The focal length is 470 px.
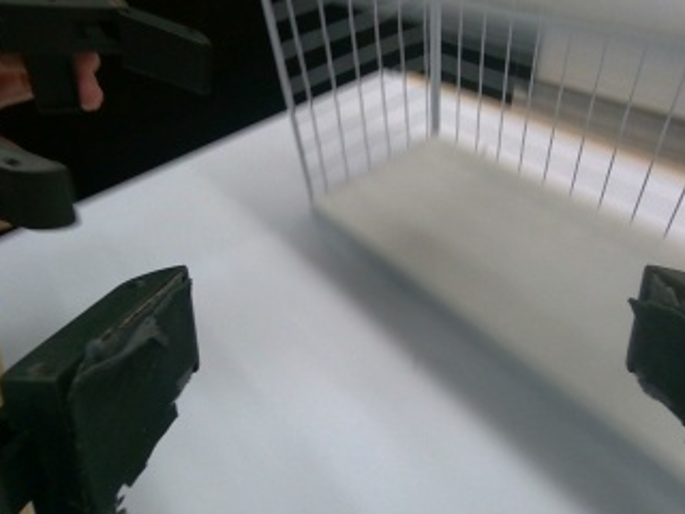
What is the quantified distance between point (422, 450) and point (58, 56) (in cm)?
25.6

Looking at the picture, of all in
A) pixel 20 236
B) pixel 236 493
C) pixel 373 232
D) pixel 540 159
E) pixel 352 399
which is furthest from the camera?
pixel 20 236

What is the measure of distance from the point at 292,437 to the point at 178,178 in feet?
1.080

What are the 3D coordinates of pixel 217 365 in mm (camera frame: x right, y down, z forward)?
(-83, 72, 315)

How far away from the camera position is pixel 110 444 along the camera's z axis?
0.062 meters

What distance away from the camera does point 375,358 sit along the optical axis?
0.298 metres

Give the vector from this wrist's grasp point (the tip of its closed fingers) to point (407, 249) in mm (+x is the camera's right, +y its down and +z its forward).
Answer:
(34, -14, 235)

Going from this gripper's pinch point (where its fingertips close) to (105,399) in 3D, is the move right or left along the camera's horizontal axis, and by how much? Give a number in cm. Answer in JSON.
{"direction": "left", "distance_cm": 4.6}

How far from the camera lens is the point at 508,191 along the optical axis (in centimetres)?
37.6

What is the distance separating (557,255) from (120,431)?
0.309m

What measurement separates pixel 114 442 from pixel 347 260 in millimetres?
308

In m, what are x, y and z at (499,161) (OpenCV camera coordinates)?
(0.146, -0.088, 0.422)

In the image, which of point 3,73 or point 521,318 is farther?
point 521,318

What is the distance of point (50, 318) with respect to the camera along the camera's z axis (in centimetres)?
37.5

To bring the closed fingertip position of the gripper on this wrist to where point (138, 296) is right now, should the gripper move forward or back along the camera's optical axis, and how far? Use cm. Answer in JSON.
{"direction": "back", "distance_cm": 3.5}

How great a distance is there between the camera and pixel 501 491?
0.744 feet

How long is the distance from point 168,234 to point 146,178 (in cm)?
11.3

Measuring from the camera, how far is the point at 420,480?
0.238 m

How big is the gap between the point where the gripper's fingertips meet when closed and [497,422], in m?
0.178

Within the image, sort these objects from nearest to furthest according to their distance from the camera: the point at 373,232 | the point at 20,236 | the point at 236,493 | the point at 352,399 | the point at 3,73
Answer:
the point at 3,73 → the point at 236,493 → the point at 352,399 → the point at 373,232 → the point at 20,236

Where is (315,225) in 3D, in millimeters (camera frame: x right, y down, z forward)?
(-22, -27, 406)

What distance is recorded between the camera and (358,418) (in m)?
0.270

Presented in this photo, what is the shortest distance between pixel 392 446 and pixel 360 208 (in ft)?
0.660

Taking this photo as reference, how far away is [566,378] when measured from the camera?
0.817 feet

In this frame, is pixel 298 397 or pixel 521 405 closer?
pixel 521 405

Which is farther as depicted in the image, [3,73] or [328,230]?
[328,230]

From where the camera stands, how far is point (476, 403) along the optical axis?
263 mm
